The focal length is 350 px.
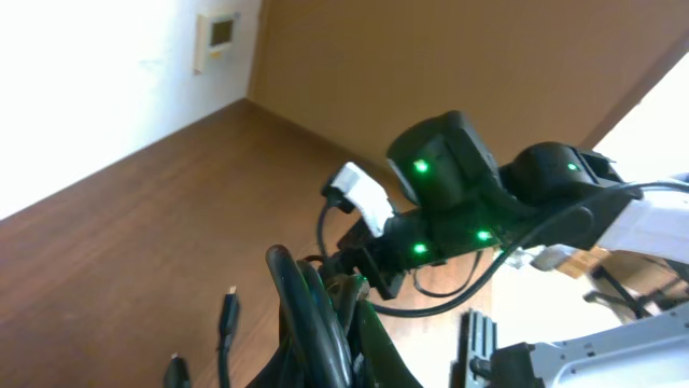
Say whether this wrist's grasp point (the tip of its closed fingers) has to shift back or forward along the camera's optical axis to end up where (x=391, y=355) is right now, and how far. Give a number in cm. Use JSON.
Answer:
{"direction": "back", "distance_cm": 3.0}

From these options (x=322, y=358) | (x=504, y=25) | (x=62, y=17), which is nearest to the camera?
(x=322, y=358)

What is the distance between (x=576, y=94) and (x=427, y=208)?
2.161 ft

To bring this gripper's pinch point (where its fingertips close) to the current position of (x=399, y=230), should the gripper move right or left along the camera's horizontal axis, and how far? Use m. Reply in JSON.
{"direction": "right", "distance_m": 0.054}

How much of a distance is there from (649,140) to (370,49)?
1.897m

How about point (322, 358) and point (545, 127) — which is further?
point (545, 127)

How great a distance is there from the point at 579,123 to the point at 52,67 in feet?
3.240

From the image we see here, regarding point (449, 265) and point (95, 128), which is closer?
point (95, 128)

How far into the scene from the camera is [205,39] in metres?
0.735

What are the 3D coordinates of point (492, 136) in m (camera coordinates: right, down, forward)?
(0.364, -0.144, 0.862)

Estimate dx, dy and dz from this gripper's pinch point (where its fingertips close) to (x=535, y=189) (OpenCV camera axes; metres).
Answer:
(0.152, -0.038, 0.181)

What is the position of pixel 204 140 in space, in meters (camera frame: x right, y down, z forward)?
(-0.334, -0.128, 0.825)

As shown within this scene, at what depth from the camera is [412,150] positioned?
0.955 ft

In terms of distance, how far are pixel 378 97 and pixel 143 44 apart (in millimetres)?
535

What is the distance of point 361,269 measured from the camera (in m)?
0.338

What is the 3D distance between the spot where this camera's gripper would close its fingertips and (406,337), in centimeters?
56.4

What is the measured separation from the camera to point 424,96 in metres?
0.871

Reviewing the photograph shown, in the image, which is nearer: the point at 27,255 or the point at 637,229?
the point at 637,229

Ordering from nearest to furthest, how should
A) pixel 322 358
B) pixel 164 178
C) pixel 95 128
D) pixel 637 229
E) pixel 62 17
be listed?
pixel 322 358 < pixel 637 229 < pixel 62 17 < pixel 95 128 < pixel 164 178

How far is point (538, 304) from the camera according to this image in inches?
86.11

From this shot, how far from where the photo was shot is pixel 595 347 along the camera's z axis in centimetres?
38.8

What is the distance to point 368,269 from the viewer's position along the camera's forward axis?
33.4 centimetres

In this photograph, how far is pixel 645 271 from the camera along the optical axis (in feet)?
7.970

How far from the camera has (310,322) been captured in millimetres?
70

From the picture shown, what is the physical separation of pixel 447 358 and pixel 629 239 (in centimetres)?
40.8

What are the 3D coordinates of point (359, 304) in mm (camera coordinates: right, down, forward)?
(3, 28, 88)

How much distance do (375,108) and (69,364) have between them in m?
0.787
